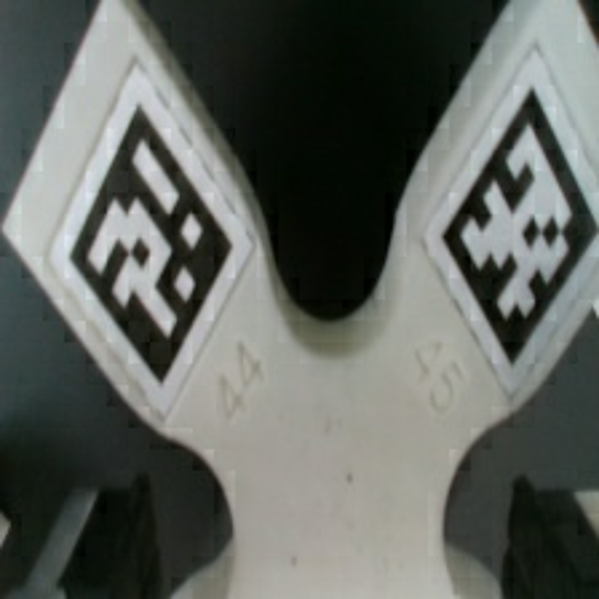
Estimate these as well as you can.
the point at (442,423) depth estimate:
76 millimetres
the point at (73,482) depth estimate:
122 millimetres
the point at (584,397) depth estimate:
120 millimetres
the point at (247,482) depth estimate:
78 millimetres
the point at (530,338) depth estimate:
73 millimetres
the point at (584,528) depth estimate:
71 millimetres
